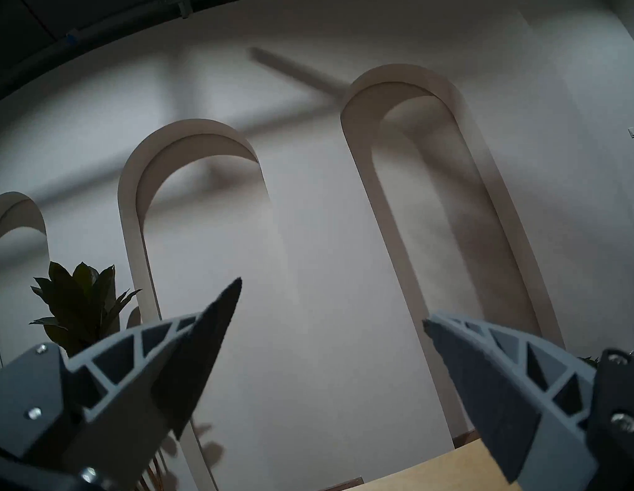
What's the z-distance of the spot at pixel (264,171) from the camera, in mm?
1602
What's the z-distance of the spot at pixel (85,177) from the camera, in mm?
1585
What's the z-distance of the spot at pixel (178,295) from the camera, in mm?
1696
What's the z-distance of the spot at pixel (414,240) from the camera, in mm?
1750
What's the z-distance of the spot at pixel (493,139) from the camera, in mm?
1641
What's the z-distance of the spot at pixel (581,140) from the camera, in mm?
1652
